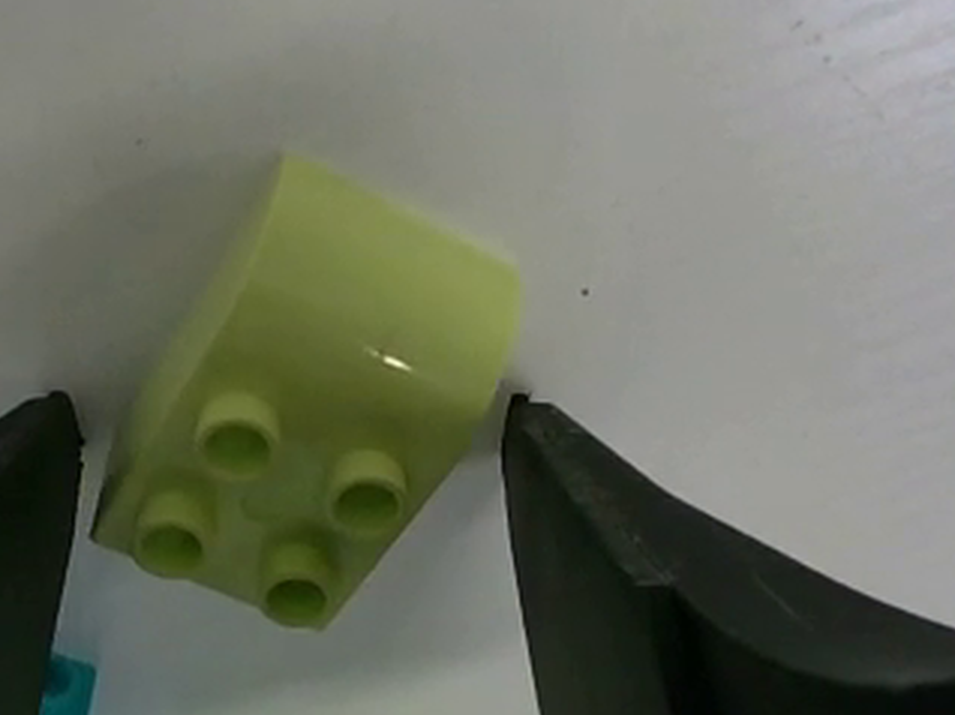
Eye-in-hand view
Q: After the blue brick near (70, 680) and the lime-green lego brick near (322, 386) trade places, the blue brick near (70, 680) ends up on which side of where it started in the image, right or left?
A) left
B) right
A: B
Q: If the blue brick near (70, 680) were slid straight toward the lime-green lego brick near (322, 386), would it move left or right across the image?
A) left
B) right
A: B
